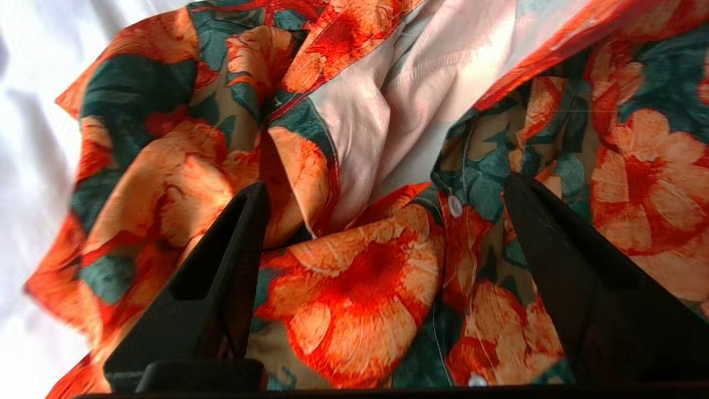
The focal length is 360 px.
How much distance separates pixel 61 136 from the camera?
20.4 centimetres

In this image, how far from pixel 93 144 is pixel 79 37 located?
110 mm

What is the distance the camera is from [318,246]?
0.555 feet

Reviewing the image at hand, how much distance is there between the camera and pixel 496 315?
205mm

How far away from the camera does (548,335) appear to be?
8.12 inches

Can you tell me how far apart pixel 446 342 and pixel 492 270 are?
0.049 metres

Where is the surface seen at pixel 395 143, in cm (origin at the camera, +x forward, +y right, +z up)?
(20.8, 2.5, 3.6)

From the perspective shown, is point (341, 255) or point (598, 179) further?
point (598, 179)

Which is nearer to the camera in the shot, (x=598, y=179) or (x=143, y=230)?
(x=143, y=230)

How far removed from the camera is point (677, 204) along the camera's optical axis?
0.711 ft

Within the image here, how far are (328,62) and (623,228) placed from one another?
21.0cm

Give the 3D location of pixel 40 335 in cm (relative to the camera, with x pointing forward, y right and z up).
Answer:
(17.7, -15.5, -6.5)

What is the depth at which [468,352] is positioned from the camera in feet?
0.637

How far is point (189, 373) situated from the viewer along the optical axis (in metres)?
0.063

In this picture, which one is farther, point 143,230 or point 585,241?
point 143,230

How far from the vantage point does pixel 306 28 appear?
8.74 inches

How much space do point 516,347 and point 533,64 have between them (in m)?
0.149
